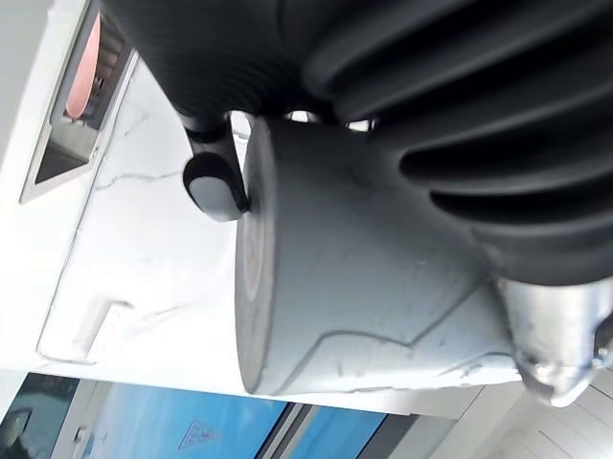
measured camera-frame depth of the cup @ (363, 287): 7.7 cm
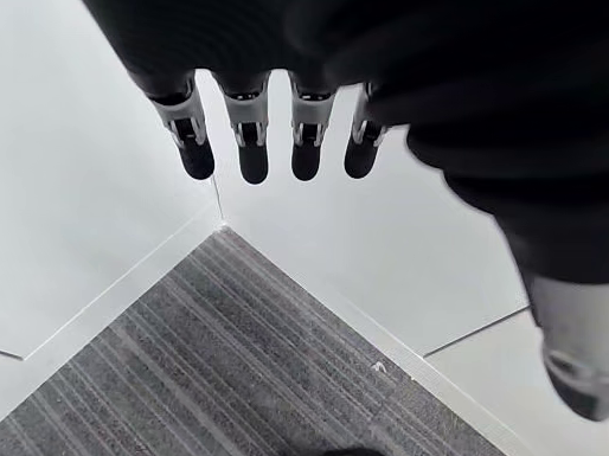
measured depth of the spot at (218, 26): 6.9 cm
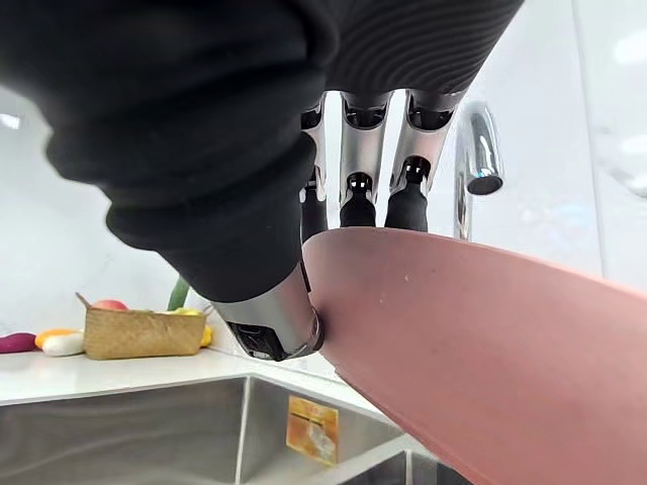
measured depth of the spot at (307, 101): 5.4 cm
